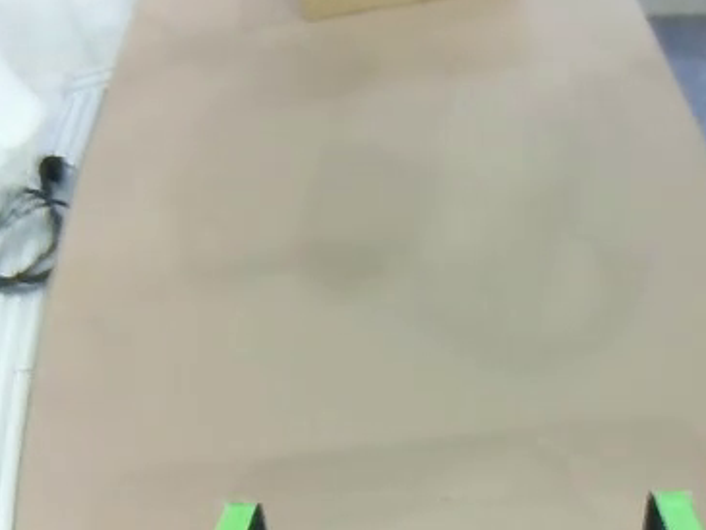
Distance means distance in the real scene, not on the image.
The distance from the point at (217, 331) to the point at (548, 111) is 349 mm.
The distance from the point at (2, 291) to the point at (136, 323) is 353 mm.
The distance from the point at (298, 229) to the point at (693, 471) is 362 mm.
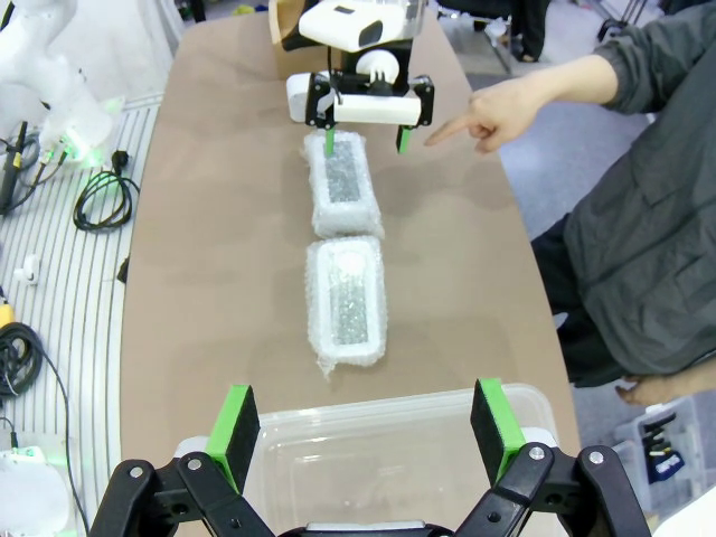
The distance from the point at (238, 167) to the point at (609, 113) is 2444 mm.
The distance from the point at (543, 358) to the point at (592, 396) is 1166 mm.
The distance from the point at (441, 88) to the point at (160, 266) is 579 mm.
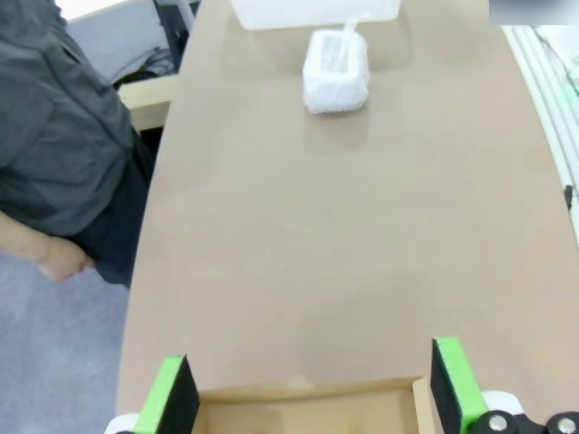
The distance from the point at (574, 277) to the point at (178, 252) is 525 mm.
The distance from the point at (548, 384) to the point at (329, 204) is 360 mm.
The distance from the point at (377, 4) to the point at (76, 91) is 534 mm.
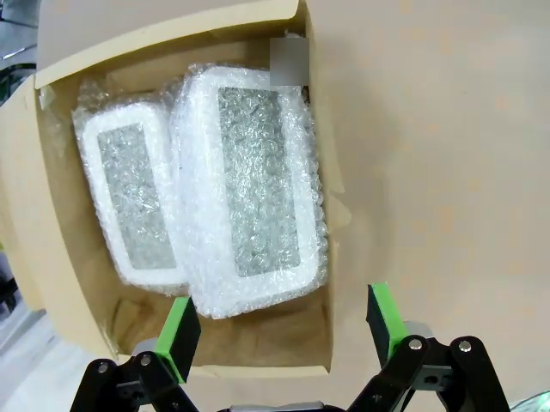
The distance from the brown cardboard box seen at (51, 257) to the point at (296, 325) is 215 mm.
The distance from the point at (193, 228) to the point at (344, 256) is 148 mm.
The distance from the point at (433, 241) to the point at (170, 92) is 247 mm.
